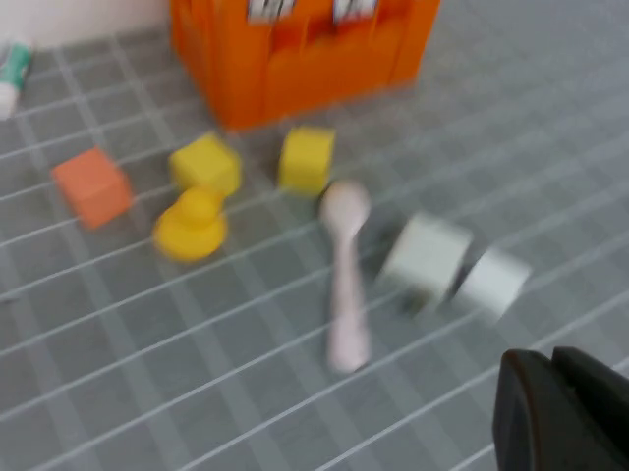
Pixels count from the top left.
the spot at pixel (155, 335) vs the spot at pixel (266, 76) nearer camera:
spot at pixel (155, 335)
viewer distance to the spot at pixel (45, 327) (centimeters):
38.4
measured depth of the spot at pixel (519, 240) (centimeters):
45.9
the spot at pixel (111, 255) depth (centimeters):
41.5
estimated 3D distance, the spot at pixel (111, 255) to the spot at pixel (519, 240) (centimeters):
30.3
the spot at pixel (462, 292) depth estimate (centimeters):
41.7
